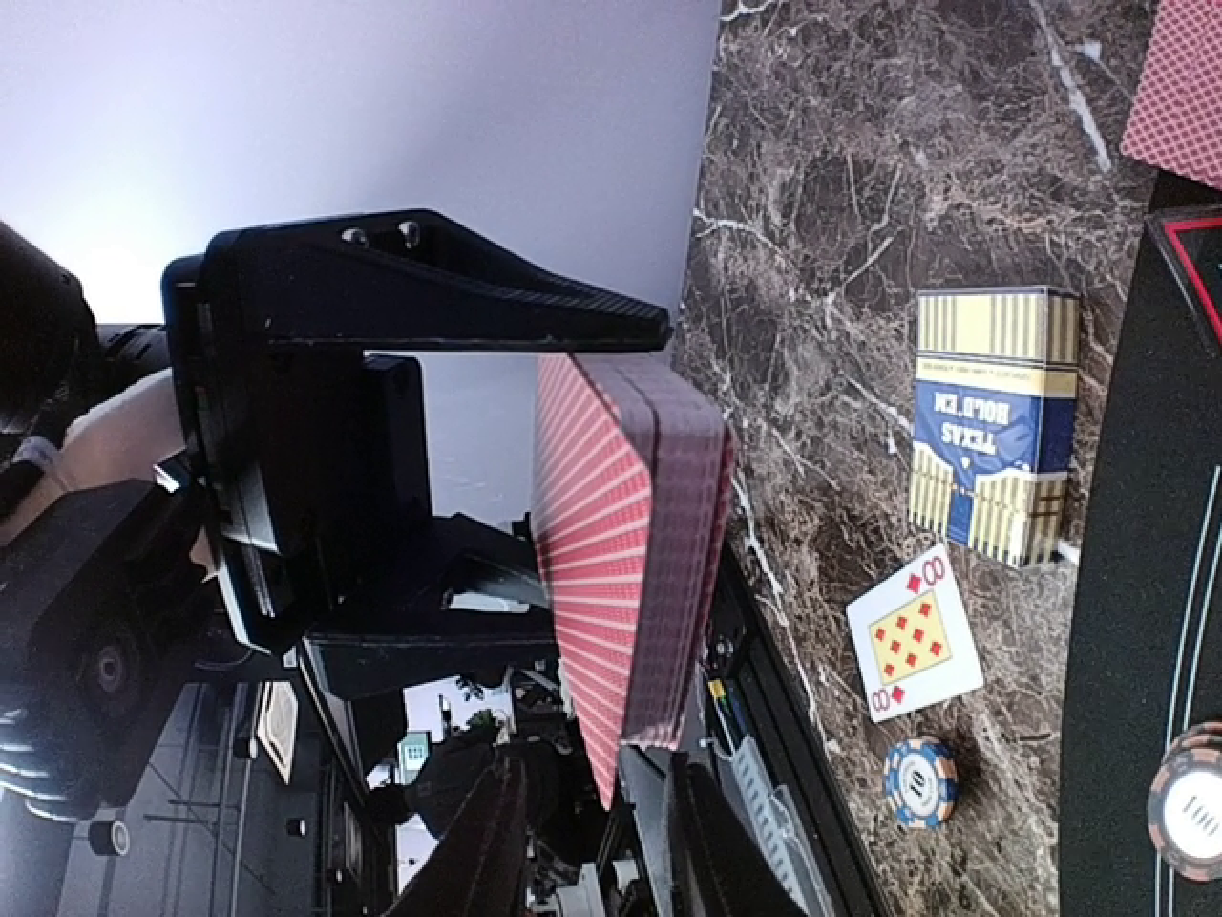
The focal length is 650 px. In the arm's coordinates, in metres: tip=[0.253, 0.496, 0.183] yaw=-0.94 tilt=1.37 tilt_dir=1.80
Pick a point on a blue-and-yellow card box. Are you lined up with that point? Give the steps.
Blue-and-yellow card box: pixel (995, 348)
Spot straight below the gripper: (1181, 633)
Gap right in the image ~ -0.067 m
Gap up in the image ~ 0.083 m
Image right, in the arm's axes = (cos(yaw), sin(yaw)) = (cos(-0.94), sin(-0.94)) = (0.590, -0.808)
Image up, in the arm's axes = (-sin(yaw), cos(yaw)) = (0.808, 0.590)
Move = gap right * image right + gap up * image up = -0.067 * (0.590, -0.808) + 0.083 * (0.808, 0.590) = (0.028, 0.103) m
Target = tip + move = (0.253, 0.496) + (0.028, 0.103) = (0.281, 0.599) m
Distance to move = sqrt(0.028**2 + 0.103**2) = 0.107 m
Lined up (within 0.02 m)? 0.107 >= 0.02, so no
